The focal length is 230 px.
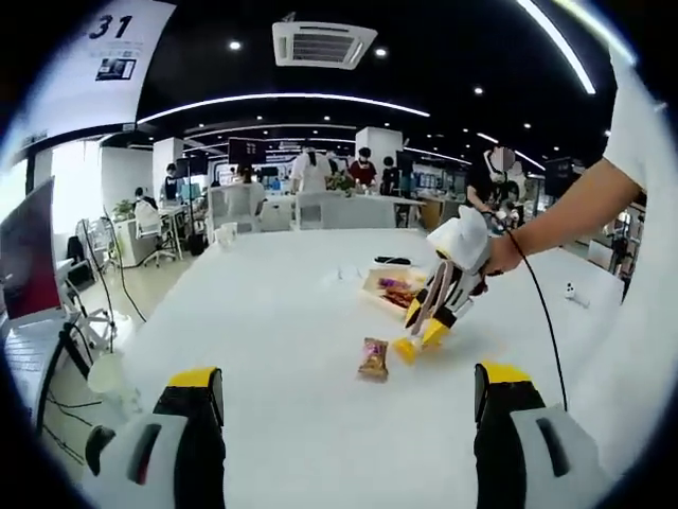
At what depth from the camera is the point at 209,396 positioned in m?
0.069

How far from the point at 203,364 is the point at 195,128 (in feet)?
20.576

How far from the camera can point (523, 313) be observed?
1.404 ft

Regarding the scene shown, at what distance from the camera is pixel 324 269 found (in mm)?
666

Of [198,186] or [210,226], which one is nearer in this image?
[210,226]

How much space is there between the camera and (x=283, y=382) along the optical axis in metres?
0.278

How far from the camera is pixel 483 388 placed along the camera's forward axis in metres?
0.078

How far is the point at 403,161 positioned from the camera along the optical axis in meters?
3.948

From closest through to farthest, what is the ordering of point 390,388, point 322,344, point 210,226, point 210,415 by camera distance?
1. point 210,415
2. point 390,388
3. point 322,344
4. point 210,226

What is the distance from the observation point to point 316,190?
8.360 feet

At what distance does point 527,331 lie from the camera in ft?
1.184

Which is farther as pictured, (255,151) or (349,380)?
(255,151)

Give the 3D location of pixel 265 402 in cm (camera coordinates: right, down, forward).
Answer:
(-10.5, 18.3, 24.1)

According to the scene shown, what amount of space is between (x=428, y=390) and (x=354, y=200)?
1120 mm

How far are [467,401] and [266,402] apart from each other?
0.276 metres

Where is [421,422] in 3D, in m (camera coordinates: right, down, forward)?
(0.095, 0.199, 0.217)

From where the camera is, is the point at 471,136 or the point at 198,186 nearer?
the point at 198,186

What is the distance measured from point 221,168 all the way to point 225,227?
18.663 ft

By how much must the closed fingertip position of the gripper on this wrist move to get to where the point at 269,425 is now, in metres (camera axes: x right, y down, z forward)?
(-0.089, 0.146, 0.084)

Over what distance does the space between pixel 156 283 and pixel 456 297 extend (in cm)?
302.3

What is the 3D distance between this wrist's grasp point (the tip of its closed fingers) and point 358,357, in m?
0.234

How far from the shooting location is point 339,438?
200mm

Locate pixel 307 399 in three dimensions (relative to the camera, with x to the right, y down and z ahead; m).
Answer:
(-0.049, 0.179, 0.255)

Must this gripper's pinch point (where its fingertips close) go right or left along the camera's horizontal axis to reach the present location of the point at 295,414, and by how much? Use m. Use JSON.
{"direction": "left", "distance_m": 0.060}

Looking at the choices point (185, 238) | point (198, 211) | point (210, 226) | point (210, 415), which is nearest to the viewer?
point (210, 415)

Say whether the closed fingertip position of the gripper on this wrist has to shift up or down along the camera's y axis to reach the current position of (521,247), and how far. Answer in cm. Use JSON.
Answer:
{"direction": "up", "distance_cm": 7.6}

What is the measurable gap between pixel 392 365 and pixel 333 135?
6.504m
